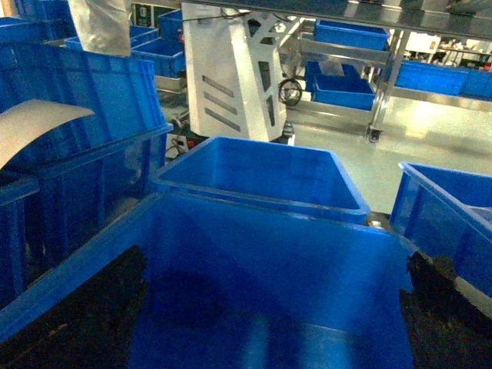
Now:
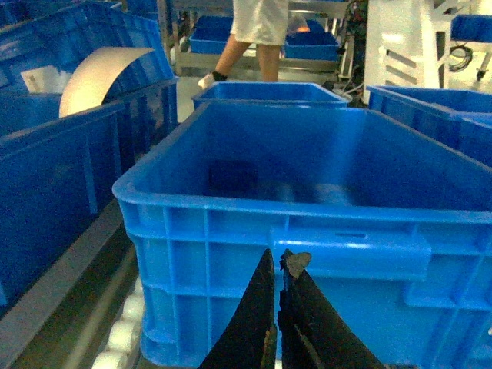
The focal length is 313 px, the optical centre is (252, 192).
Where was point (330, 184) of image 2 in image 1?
[329, 327]
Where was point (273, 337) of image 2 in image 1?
on the gripper
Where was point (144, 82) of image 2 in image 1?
[102, 141]
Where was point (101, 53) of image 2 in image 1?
[17, 110]
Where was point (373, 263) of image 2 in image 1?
out of view
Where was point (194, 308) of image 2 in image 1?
out of view
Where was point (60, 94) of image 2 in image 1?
out of view
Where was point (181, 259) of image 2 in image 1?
out of view
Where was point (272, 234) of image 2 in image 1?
out of view
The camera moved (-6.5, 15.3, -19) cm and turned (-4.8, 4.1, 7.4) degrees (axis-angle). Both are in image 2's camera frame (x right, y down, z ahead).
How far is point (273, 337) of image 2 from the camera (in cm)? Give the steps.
Match in image 1: it moves with the camera, so can't triangulate
Depth ≈ 6.8 cm
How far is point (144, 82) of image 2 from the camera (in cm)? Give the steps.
Match in image 1: (102, 141)
Lens distortion: small
Corrected for the turn = (102, 141) rotated by (4.8, -4.1, -7.4) degrees = (63, 134)
Shift in x = 63 − 144 = -81 px
Pixels from centre = 63 − 252 = -189 px
Depth = (focal length × move right − pixels from centre × move ahead) ÷ shift = (313 × (-6.5) − (-189) × (-19)) ÷ (-81) = (-2034.5 − 3591) ÷ (-81) = -5625.5 ÷ (-81) = 69.5 cm
